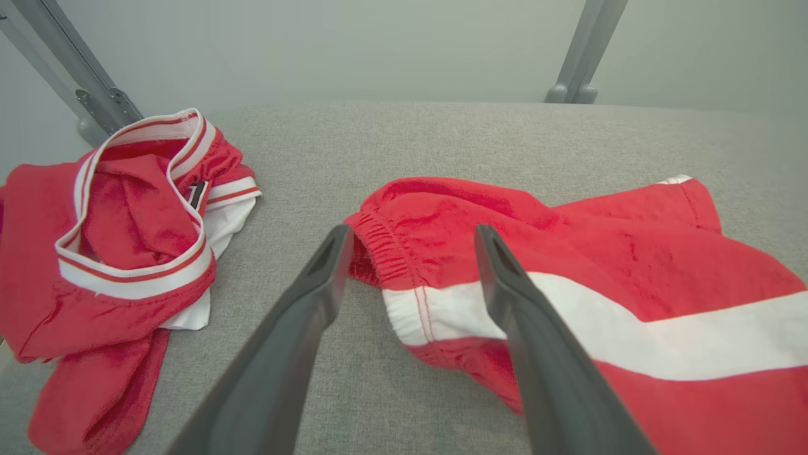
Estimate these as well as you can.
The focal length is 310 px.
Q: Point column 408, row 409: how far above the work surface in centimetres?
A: 0.0 centimetres
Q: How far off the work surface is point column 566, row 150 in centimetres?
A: 0.0 centimetres
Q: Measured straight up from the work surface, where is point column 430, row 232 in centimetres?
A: 8.0 centimetres
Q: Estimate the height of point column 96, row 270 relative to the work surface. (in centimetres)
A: 5.5 centimetres
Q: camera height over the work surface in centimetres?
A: 20.8 centimetres
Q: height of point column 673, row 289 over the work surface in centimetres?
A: 5.2 centimetres
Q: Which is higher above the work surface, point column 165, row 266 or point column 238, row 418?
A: Point column 238, row 418
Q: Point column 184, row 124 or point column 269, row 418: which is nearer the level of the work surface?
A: Point column 184, row 124
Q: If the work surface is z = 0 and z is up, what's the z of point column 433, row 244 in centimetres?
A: 8.2 centimetres
